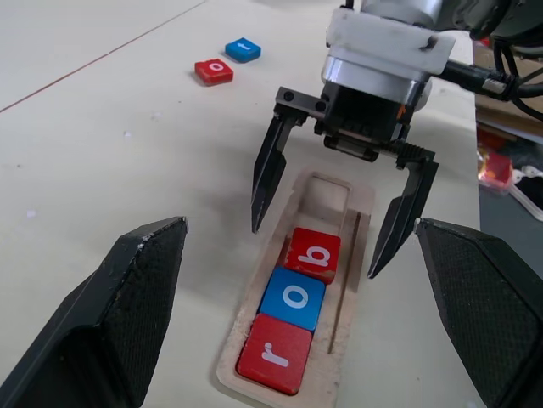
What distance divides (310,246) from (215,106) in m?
0.165

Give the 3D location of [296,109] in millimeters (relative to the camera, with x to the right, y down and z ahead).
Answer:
(14, -55, 187)

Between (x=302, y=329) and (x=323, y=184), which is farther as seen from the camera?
(x=323, y=184)

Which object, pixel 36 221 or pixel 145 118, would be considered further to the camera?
pixel 145 118

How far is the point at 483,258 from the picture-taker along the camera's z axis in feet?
0.235

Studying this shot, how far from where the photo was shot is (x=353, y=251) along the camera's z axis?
215mm

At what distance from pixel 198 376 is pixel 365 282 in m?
0.109

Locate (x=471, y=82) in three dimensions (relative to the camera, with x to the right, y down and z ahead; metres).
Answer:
(0.083, -0.052, 0.137)

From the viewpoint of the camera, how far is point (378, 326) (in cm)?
18.6

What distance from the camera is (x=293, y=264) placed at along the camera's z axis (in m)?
0.194

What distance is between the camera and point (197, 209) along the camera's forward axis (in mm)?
217

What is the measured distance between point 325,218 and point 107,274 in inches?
7.08

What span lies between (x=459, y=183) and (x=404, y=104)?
186 mm

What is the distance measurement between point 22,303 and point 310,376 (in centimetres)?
14.3

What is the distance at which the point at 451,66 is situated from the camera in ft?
0.443

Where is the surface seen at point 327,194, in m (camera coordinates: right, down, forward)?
(0.042, -0.010, 0.246)

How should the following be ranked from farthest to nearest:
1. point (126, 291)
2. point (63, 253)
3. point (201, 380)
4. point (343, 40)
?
1. point (63, 253)
2. point (201, 380)
3. point (343, 40)
4. point (126, 291)

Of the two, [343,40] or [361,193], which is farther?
[361,193]

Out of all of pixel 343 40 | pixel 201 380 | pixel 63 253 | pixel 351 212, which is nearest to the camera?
pixel 343 40

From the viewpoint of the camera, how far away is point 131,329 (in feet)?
0.217

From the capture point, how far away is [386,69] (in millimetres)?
129

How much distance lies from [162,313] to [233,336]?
0.094 metres

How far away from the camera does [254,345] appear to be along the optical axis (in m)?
0.162
